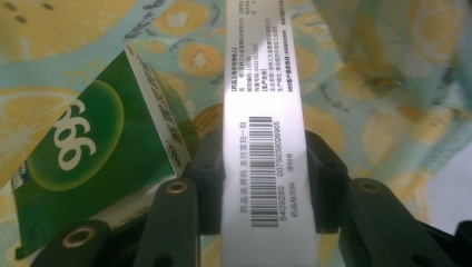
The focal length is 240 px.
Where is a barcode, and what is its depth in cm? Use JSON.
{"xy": [262, 138], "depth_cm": 8.1}
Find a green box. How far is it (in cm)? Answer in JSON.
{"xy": [84, 161], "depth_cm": 10.8}
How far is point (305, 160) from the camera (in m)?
0.08
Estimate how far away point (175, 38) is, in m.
0.27
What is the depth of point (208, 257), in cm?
16.7
